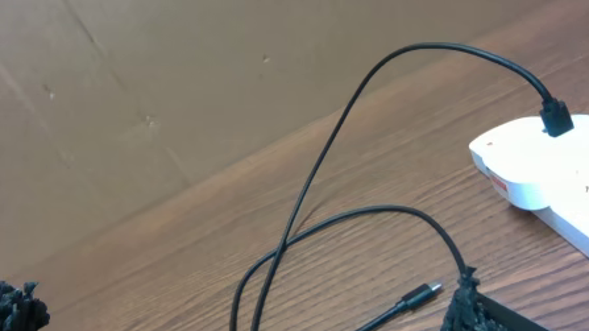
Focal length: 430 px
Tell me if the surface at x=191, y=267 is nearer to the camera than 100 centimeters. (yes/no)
yes
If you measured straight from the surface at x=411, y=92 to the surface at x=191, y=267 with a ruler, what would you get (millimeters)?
Looks like 351 millimeters.
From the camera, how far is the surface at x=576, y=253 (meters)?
Roughly 0.290 meters.
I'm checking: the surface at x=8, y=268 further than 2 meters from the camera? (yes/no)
no
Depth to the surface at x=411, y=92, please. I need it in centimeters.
Approximately 57.1 centimeters.
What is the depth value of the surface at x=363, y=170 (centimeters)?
The surface at x=363, y=170 sits about 47.5 centimeters away.
